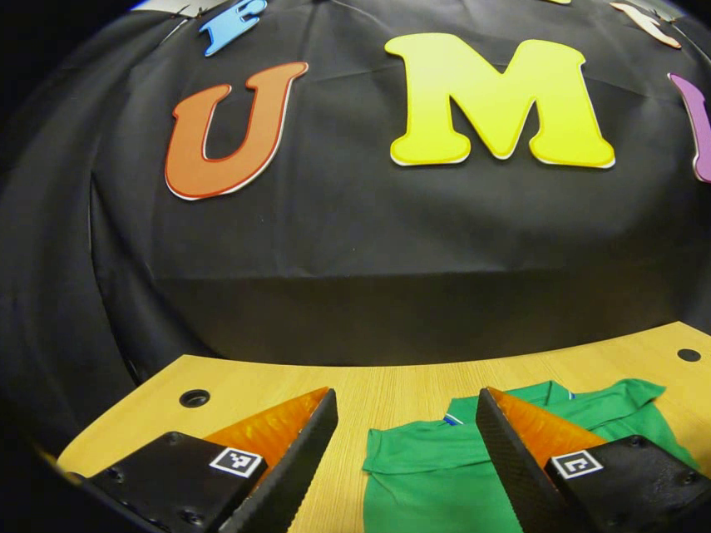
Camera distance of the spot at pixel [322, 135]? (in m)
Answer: The camera is 0.321 metres from the spot at pixel [322, 135].
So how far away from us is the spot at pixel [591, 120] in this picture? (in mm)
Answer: About 237 millimetres from the camera.
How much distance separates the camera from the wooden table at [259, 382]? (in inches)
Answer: Somewhere near 14.4 inches.
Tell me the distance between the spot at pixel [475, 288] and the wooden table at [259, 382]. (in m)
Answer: Around 0.360 metres, point to point.
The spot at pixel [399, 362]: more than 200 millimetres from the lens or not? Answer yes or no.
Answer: yes
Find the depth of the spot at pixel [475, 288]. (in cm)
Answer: Depth: 32.0 centimetres.
